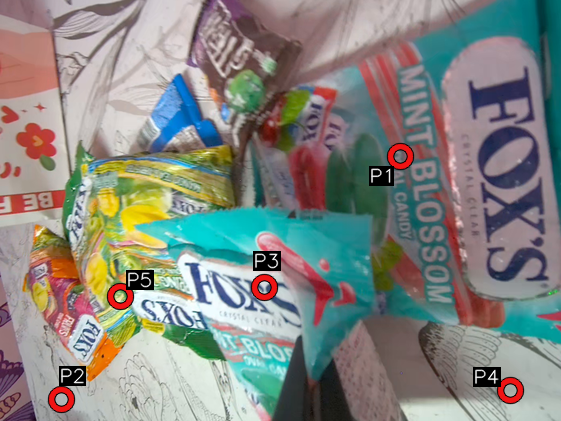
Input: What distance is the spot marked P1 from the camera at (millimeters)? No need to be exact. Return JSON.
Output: {"result_mm": 108}
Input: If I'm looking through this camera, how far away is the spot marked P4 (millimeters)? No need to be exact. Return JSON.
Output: {"result_mm": 125}
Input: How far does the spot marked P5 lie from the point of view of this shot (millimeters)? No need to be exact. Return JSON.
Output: {"result_mm": 283}
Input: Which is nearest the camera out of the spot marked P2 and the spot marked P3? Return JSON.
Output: {"result": "spot marked P3"}
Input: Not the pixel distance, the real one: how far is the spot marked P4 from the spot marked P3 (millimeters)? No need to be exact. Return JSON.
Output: {"result_mm": 136}
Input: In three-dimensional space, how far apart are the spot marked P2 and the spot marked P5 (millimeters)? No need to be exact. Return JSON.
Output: {"result_mm": 378}
